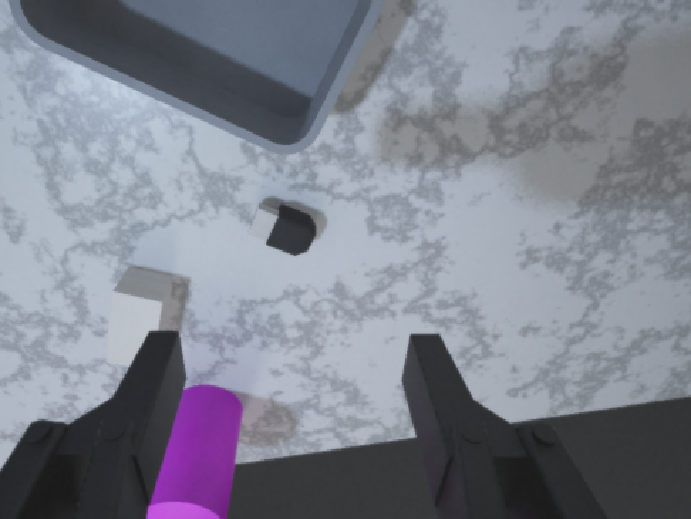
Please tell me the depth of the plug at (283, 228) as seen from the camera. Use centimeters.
24.1

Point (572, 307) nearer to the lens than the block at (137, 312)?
no

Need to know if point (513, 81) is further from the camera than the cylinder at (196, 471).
no

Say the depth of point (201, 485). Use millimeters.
271

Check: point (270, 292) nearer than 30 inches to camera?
yes

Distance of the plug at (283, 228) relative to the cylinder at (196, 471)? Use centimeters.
16.7

